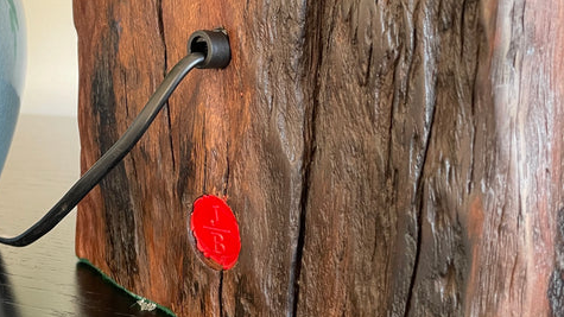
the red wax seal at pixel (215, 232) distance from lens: 38.9 cm
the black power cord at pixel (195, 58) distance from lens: 37.7 cm
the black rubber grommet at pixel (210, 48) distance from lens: 37.7 cm
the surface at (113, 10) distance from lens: 43.0 cm
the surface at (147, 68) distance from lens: 41.4 cm
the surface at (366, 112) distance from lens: 34.5 cm
